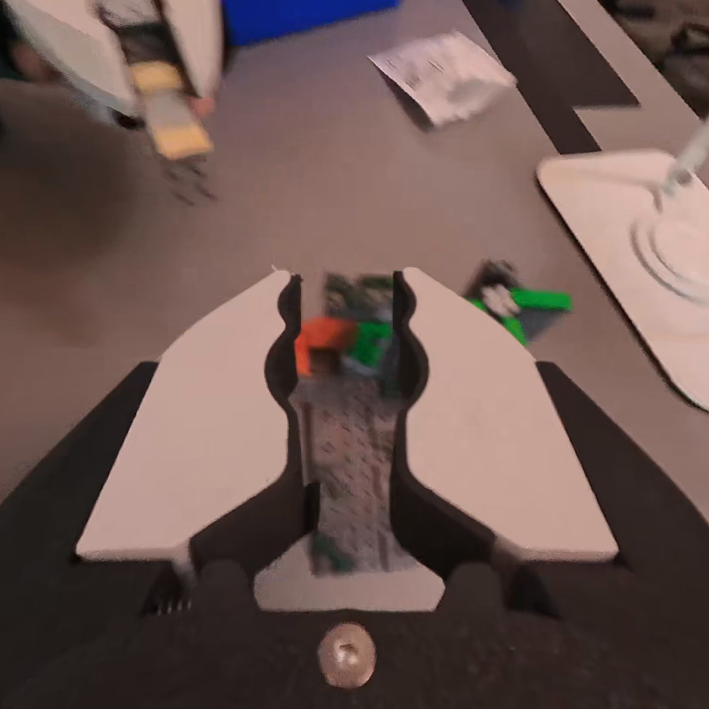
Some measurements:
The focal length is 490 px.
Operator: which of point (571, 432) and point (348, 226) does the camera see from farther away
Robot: Point (348, 226) is the farther one.
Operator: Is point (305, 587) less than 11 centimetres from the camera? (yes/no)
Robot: no
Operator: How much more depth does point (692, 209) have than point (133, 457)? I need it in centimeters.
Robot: Approximately 33.3 centimetres.
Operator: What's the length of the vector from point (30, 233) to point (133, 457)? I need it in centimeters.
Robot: Estimated: 26.9 centimetres.
